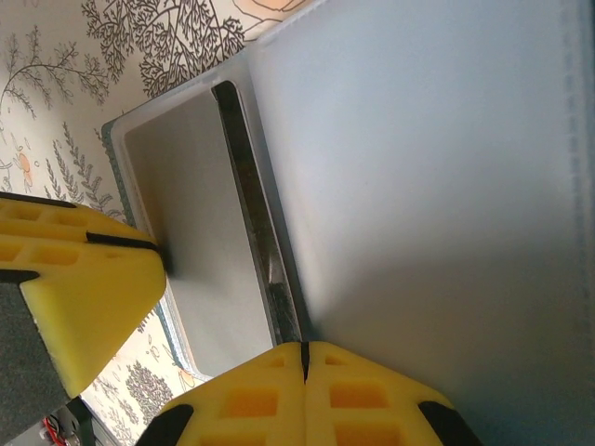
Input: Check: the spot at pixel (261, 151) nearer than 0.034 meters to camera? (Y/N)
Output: N
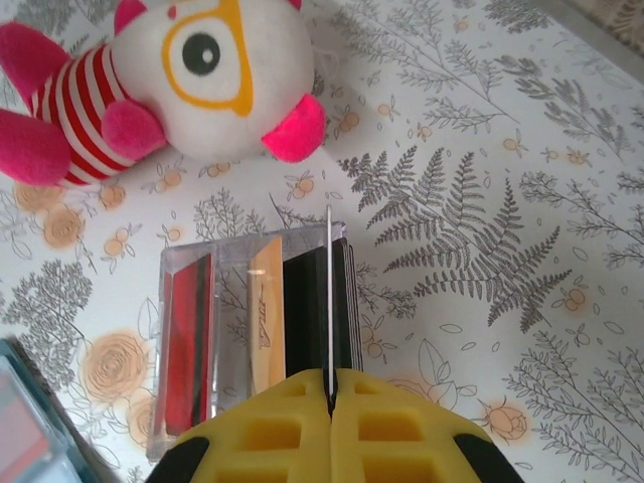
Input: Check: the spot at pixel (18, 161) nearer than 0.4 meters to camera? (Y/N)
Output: Y
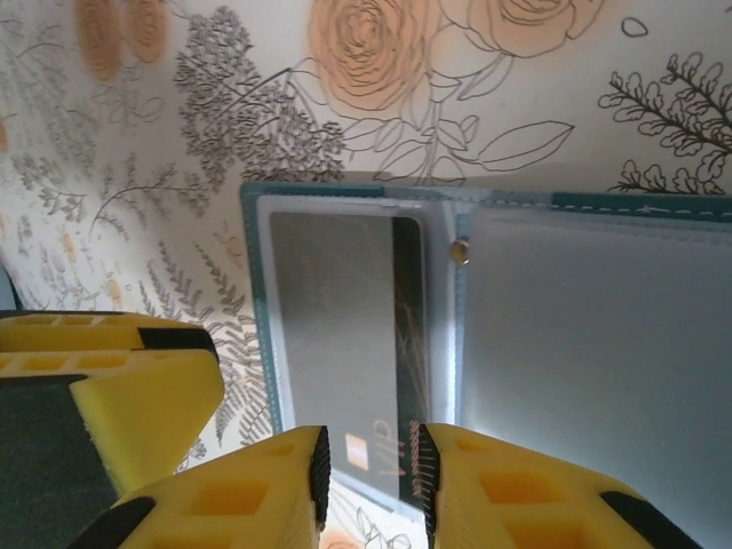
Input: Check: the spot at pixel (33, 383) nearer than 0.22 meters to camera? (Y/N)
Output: Y
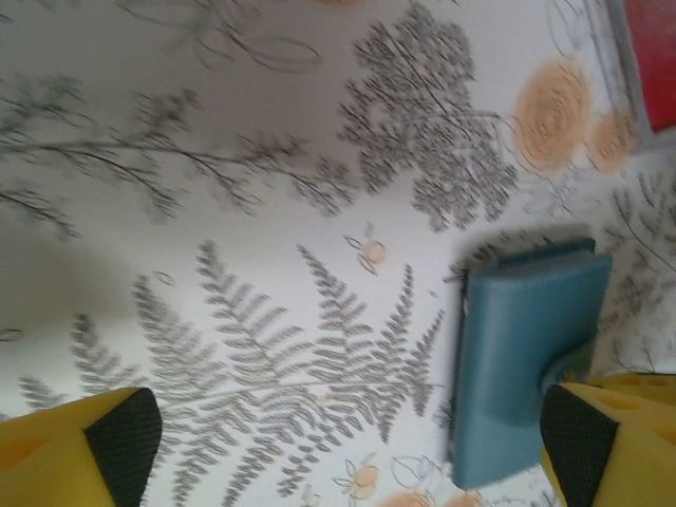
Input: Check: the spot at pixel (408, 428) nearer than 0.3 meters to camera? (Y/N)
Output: Y
